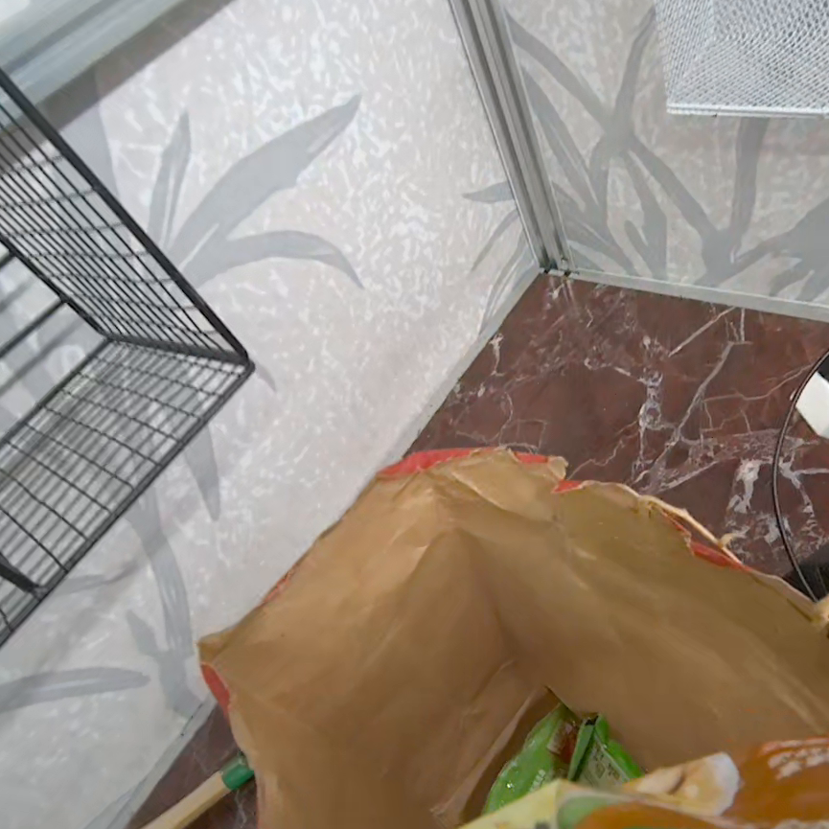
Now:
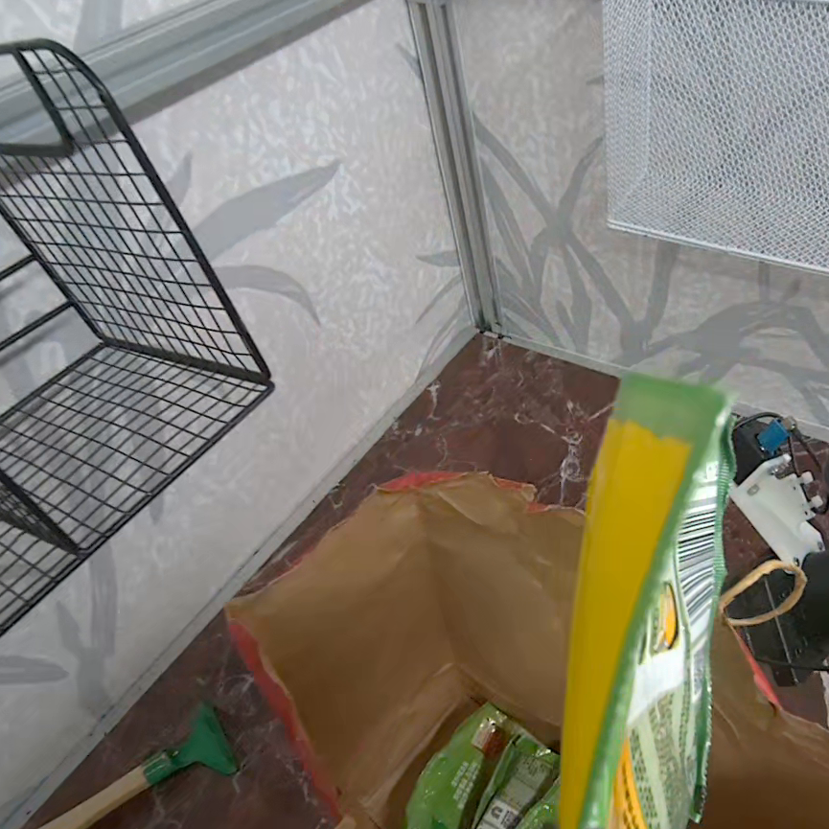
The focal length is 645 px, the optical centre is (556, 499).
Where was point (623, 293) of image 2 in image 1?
[701, 199]
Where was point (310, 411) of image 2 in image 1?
[365, 383]
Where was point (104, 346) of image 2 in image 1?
[110, 342]
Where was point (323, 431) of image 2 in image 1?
[382, 403]
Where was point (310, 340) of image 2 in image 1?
[354, 306]
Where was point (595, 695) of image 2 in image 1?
moved
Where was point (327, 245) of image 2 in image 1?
[357, 197]
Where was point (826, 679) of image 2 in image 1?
out of view
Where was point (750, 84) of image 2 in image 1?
out of view
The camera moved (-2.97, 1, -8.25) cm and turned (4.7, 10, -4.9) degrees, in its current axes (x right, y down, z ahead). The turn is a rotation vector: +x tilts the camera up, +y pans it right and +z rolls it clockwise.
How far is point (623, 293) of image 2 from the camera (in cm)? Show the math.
In image 1: (701, 199)
Lens distortion: small, but non-square pixels can throw off triangulation
Estimated depth ≈ 78.4 cm
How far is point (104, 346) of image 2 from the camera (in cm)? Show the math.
In image 1: (110, 342)
Lens distortion: small, but non-square pixels can throw off triangulation
Estimated depth ≈ 43.5 cm
